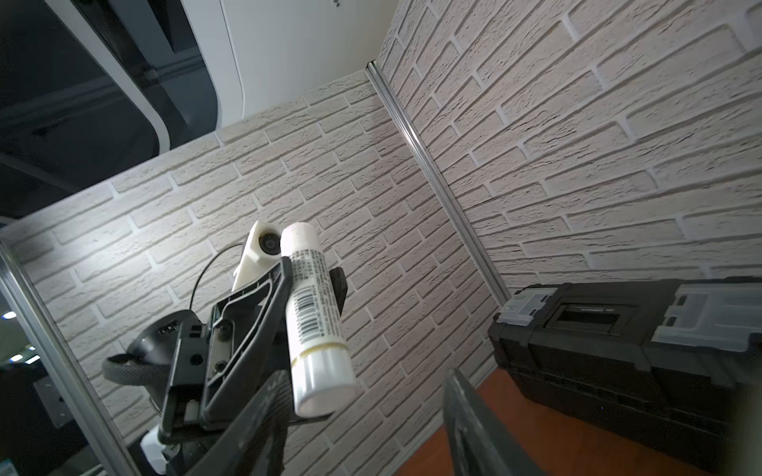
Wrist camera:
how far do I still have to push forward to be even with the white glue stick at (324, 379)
9 millimeters

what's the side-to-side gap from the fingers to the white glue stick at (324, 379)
18 millimeters left

